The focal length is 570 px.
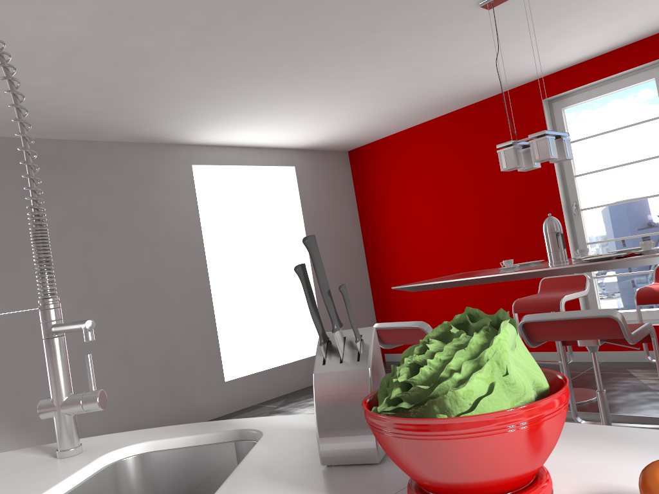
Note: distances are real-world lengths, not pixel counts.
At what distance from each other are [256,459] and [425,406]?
1.38ft

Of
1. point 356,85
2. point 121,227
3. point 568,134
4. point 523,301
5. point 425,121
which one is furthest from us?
point 425,121

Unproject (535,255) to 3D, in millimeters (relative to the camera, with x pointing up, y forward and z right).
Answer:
(-76, 5388, 1941)

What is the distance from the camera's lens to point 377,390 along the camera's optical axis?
710 millimetres

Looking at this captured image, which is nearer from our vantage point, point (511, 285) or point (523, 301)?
point (523, 301)

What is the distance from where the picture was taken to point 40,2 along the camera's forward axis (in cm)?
263

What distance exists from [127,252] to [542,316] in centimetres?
373

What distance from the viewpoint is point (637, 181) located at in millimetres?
4805

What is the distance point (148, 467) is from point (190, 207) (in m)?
4.49

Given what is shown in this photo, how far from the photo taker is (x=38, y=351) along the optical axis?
4.36 meters

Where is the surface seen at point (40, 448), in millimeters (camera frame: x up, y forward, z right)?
(-434, 1231, -624)

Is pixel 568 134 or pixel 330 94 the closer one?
pixel 568 134

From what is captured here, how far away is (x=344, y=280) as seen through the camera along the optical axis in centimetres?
667

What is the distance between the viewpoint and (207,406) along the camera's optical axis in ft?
17.2

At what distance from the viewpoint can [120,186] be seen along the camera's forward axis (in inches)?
196

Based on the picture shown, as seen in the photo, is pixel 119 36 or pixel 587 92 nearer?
pixel 119 36

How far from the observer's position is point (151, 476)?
1.12m

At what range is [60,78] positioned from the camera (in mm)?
3511

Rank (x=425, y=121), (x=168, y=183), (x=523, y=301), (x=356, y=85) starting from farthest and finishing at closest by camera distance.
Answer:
(x=425, y=121), (x=168, y=183), (x=356, y=85), (x=523, y=301)

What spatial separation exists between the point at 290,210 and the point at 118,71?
317cm

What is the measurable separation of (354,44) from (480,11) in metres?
0.81

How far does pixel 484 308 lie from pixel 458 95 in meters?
2.14

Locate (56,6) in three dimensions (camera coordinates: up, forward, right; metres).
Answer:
(1.13, 2.69, -1.28)
